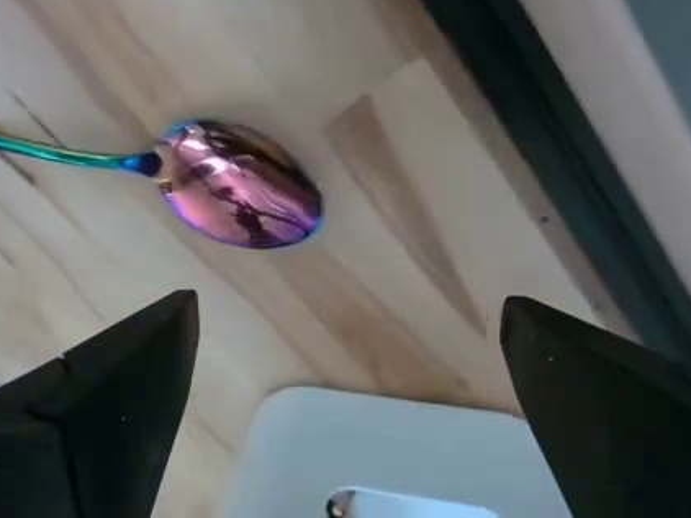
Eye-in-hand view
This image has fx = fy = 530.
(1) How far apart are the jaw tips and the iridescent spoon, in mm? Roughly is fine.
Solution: 75
